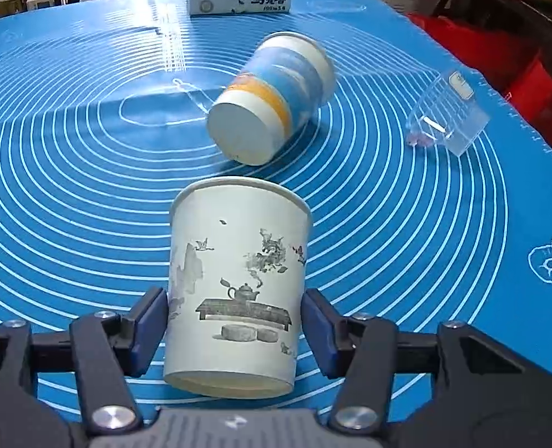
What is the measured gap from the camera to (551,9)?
2.360 feet

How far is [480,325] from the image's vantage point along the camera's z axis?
20.7 centimetres

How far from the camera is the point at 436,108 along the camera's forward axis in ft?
0.94

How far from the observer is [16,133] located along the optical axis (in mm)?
286

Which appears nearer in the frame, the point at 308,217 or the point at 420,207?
the point at 308,217

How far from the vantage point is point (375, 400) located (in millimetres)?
67

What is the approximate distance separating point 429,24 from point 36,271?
111.2cm

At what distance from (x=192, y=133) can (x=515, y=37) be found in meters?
1.08

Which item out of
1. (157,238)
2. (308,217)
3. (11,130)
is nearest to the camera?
(308,217)

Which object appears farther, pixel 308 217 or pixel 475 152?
pixel 475 152

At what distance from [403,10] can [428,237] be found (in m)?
1.35

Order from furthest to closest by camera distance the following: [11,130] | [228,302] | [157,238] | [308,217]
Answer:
[11,130] > [157,238] > [308,217] > [228,302]

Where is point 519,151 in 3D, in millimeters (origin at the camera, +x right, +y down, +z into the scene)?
(224, -62, 326)

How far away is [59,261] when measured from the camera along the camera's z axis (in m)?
0.21

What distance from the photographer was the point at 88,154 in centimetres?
27.6

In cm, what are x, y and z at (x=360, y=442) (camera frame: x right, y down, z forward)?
(1.4, 3.4, 5.7)

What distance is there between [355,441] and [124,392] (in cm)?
4.0

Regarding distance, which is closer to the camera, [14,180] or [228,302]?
[228,302]

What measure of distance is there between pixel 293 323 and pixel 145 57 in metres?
0.34

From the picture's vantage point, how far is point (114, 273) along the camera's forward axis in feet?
0.69

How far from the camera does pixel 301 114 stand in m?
0.26

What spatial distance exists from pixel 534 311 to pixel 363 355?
19.3 centimetres

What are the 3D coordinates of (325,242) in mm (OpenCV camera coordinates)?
(29, 11, 239)
